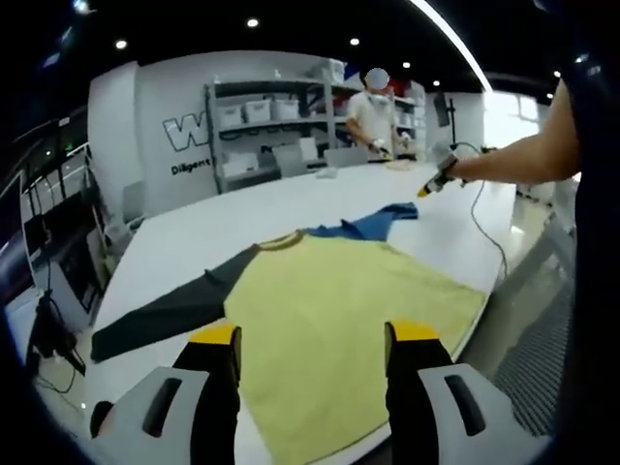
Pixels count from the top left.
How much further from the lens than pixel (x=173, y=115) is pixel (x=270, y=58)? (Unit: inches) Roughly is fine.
Just about 15 inches.

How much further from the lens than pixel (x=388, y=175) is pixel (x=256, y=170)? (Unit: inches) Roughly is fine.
Just about 41 inches.

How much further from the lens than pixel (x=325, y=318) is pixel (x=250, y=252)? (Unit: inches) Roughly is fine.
Just about 7 inches.

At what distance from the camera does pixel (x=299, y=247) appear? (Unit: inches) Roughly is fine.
Depth: 18 inches.

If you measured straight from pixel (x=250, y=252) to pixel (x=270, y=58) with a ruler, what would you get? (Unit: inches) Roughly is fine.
About 126 inches apart.

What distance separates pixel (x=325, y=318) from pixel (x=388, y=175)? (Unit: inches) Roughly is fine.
Estimated: 42 inches.

